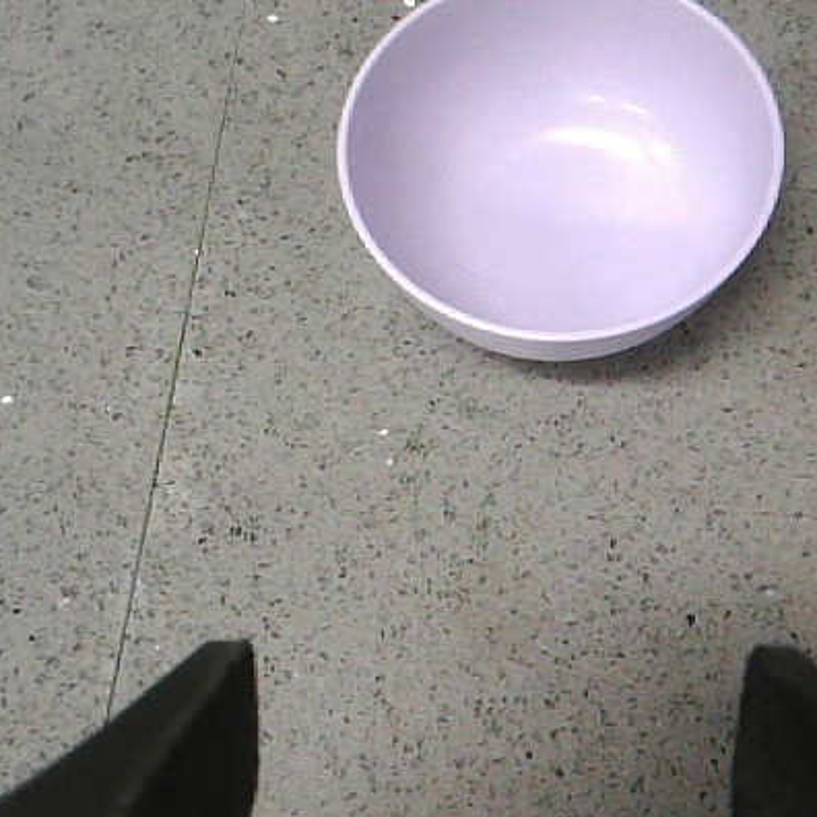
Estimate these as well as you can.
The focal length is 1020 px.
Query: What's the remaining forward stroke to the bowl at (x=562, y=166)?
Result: 27.2 cm in the pointing direction.
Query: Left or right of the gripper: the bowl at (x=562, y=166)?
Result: Pretty sure it's right.
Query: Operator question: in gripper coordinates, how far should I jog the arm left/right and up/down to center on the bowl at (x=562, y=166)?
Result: You'd move 2.3 cm right and 3.9 cm up.
